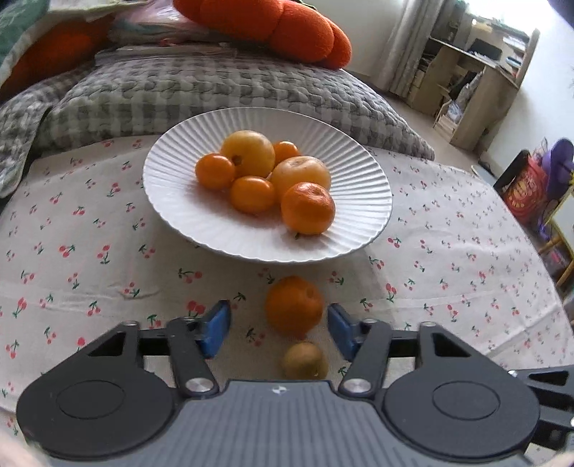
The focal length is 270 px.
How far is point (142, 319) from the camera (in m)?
0.156
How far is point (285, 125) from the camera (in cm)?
27.7
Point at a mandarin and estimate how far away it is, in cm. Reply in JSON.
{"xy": [307, 206], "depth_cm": 17.4}
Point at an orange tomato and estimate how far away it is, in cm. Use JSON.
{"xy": [214, 169], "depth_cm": 20.0}
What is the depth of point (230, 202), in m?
0.214
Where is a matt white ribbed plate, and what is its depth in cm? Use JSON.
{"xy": [204, 216], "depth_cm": 18.8}
